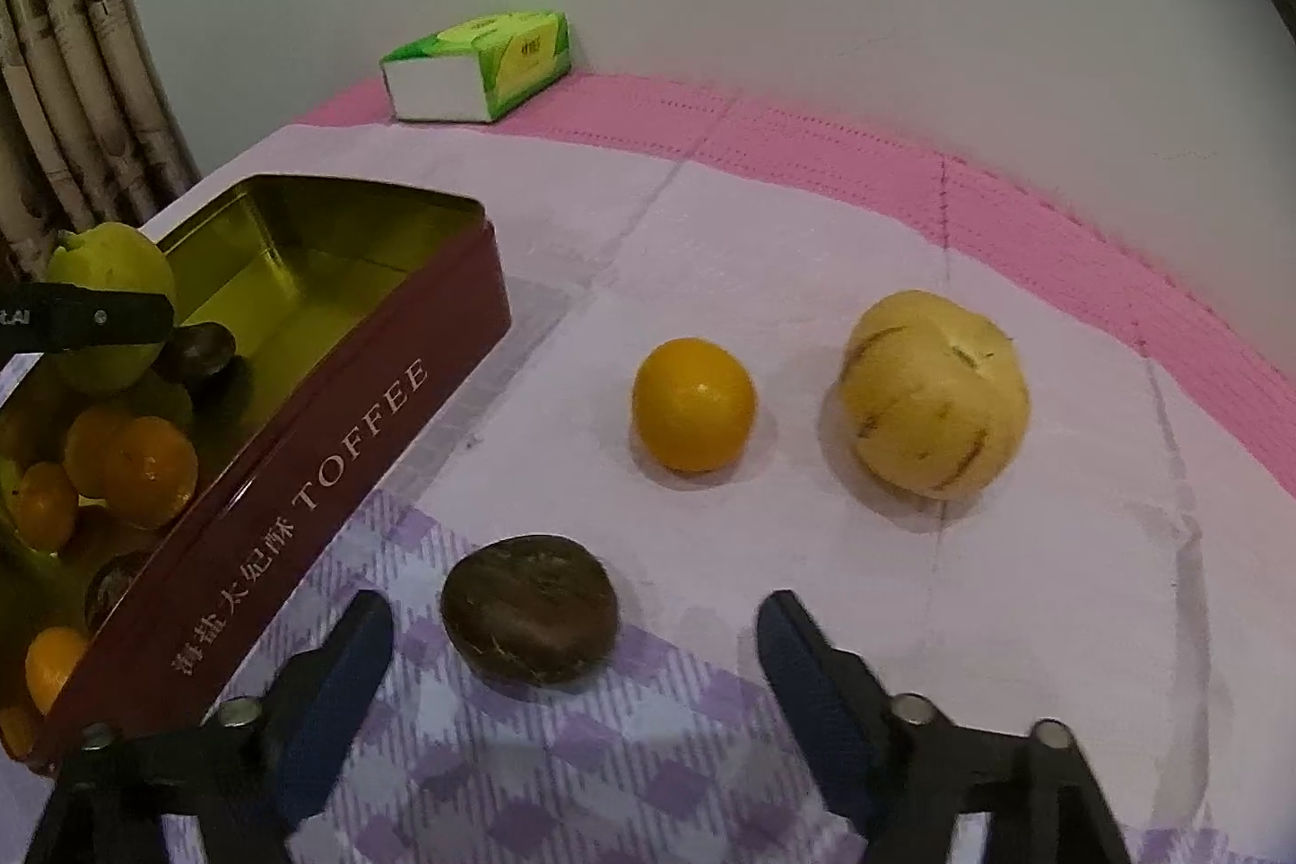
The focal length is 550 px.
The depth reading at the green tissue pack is 30.7cm.
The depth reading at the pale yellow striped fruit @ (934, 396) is 11.9cm.
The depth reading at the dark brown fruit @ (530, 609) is 11.5cm.
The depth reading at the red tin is 15.0cm.
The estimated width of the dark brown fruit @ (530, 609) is 4.1cm.
